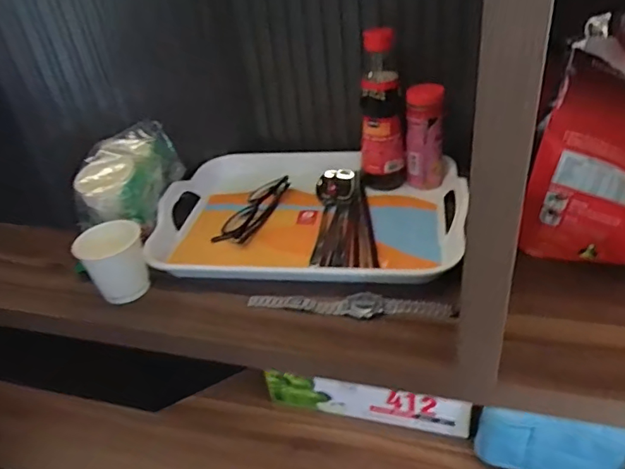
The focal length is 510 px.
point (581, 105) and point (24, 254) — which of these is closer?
point (581, 105)

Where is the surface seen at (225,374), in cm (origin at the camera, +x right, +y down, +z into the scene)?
(-16.3, 26.3, 95.8)

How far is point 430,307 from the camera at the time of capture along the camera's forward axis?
494 mm

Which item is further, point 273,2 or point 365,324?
point 273,2

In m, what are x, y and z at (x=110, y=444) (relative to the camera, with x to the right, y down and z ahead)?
(-0.368, 0.384, 0.930)

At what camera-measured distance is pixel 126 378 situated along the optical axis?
0.92 metres

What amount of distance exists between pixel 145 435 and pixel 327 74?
71.4 centimetres

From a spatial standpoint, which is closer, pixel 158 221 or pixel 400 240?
pixel 158 221

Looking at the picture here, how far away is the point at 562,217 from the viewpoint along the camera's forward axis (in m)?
0.49

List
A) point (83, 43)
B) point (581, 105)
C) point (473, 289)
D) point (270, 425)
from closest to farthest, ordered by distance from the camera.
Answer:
point (473, 289) → point (581, 105) → point (83, 43) → point (270, 425)

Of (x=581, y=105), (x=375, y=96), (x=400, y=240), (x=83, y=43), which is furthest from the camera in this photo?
(x=400, y=240)

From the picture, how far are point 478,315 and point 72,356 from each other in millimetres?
694

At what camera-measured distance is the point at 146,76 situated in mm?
678

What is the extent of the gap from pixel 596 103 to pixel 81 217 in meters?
0.56

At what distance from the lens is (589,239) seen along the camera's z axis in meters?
0.50

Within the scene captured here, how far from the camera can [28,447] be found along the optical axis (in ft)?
2.95

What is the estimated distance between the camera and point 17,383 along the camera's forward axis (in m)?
0.88

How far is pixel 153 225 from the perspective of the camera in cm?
58.1

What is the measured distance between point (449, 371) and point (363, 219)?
0.22 meters

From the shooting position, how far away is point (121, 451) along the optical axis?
0.93 meters

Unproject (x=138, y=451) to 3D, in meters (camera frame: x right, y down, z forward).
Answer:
(-0.318, 0.396, 0.930)

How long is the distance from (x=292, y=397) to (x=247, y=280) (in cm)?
44.0

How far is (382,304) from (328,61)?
0.33m
